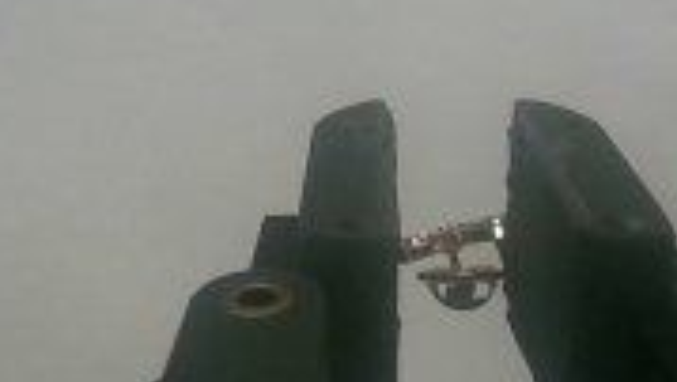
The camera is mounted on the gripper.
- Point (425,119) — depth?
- 28.7 cm
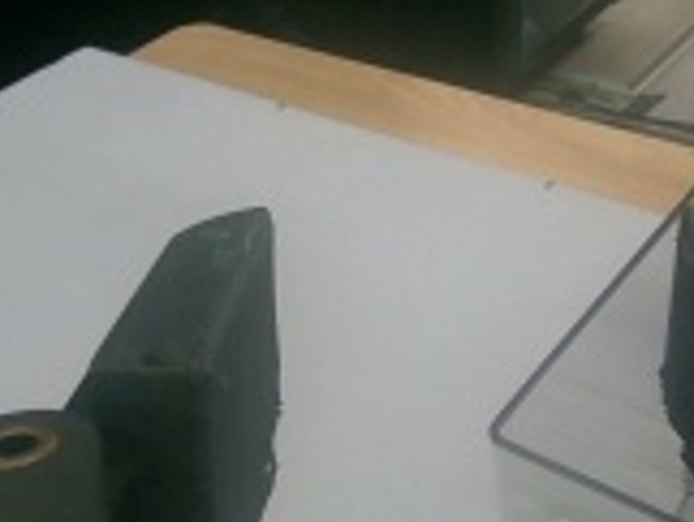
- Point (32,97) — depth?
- 69.4 cm
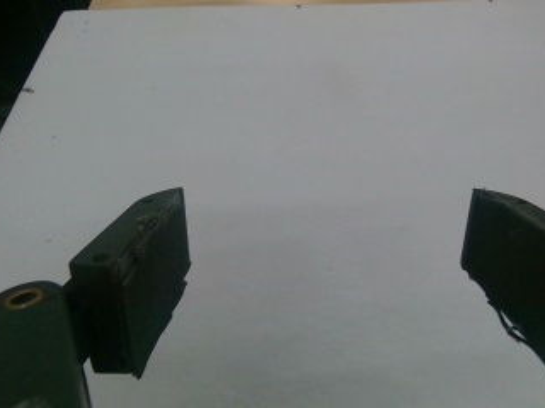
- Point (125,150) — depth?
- 21.0 cm
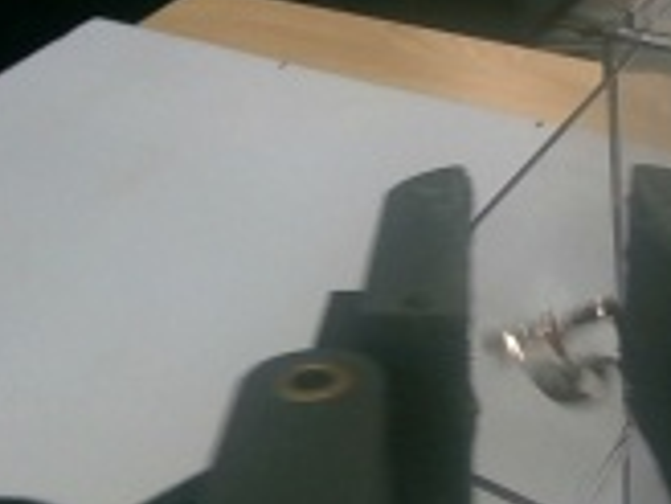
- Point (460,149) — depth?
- 50.7 cm
